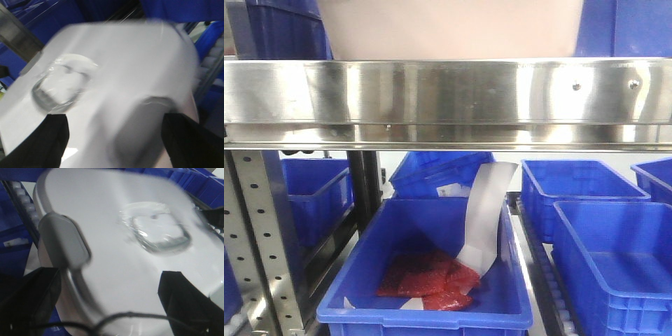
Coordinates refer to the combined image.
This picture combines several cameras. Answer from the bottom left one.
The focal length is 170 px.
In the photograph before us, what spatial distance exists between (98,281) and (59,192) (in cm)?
11.1

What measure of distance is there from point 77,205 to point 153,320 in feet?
0.466

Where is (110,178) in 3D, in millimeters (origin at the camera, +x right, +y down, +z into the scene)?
(5, -99, 258)

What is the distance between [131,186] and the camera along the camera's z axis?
27.3cm

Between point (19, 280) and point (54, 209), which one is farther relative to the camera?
point (54, 209)

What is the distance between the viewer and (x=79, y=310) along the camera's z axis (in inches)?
5.50

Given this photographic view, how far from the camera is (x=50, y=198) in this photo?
0.184 metres

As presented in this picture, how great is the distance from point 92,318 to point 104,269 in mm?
43

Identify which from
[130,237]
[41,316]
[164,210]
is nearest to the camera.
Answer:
[41,316]

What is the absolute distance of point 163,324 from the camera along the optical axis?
0.151 meters

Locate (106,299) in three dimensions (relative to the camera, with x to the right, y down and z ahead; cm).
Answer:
(-0.1, 4.7, 14.5)

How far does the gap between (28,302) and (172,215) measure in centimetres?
26.8

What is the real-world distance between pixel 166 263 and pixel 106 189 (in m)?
0.128

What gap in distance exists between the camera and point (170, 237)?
0.816 ft

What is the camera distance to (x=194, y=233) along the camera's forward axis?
11.32 inches

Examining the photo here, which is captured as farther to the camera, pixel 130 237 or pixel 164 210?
pixel 164 210

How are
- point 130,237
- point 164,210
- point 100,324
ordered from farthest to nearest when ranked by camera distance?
point 164,210
point 130,237
point 100,324

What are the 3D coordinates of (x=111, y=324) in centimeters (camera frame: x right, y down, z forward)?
(0.3, 6.5, 13.9)

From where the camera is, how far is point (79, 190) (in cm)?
21.4

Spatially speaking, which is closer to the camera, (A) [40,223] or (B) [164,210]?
(A) [40,223]

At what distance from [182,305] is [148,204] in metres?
0.208

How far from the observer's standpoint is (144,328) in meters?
0.145

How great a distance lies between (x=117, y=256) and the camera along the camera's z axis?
17.9 cm
